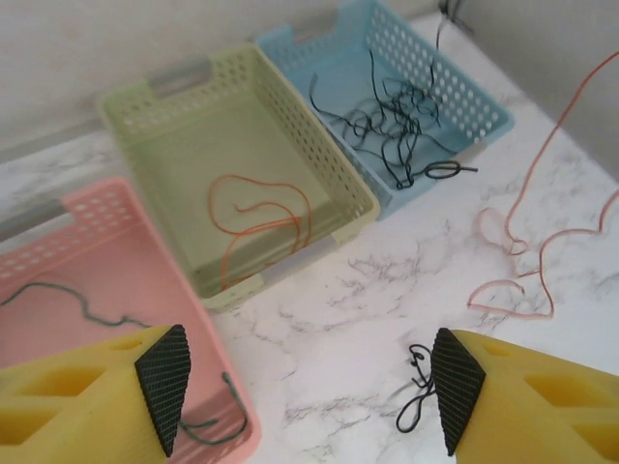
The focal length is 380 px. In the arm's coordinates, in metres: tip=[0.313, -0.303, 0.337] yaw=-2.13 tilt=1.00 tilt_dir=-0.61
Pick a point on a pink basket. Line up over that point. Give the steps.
Pink basket: pixel (110, 256)
Spot straight below the gripper: (283, 409)
Error right in the image ≈ -0.207 m
Error up in the image ≈ 0.154 m
Image right, in the arm's axes = (cos(yaw), sin(yaw)) = (cos(-2.13), sin(-2.13)) = (-0.531, -0.848)
Image up, in the arm's axes = (-sin(yaw), cos(yaw)) = (0.848, -0.531)
Move = error right × image right + error up × image up = -0.207 × (-0.531, -0.848) + 0.154 × (0.848, -0.531) = (0.241, 0.094) m
Target = tip + move = (0.313, -0.303) + (0.241, 0.094) = (0.554, -0.209) m
Length of the move = √(0.241² + 0.094²) = 0.259 m
Lined up already (within 0.02 m)? 0.259 ≥ 0.02, so no
